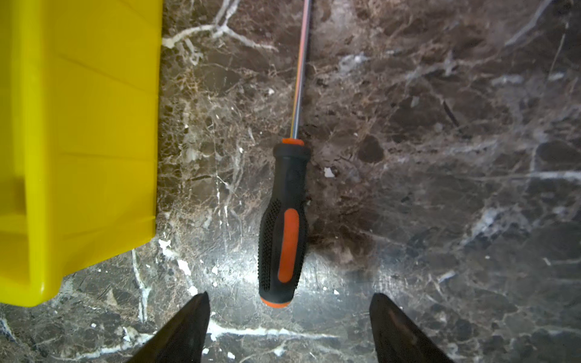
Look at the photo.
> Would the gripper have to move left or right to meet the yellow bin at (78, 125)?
Left
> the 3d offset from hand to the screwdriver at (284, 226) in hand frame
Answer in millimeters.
Left by 1 millimetre, up by 13 millimetres, forward by 35 millimetres
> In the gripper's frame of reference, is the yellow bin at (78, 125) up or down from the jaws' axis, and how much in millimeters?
Up by 64 millimetres
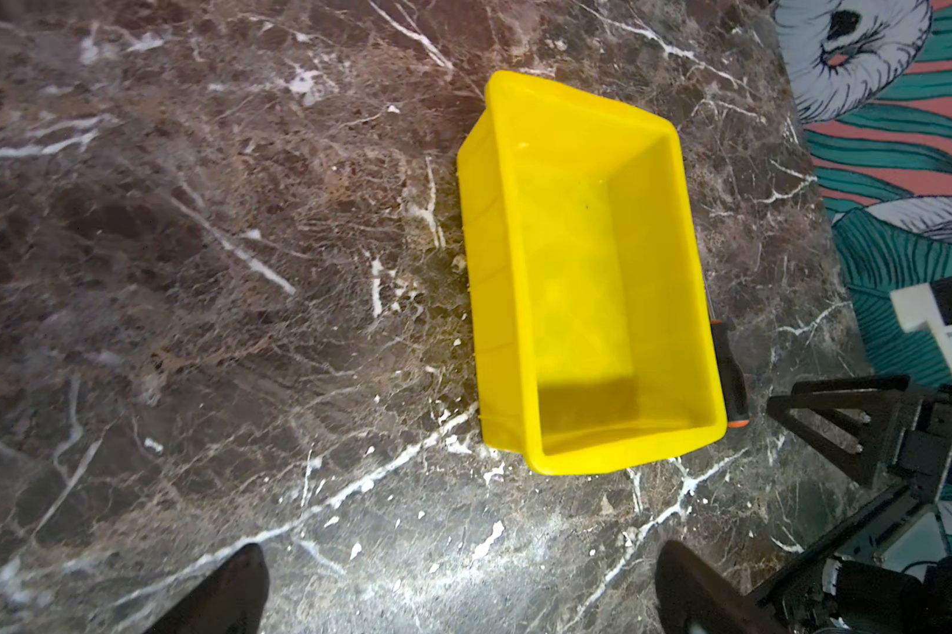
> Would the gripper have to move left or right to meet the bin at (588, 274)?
Right
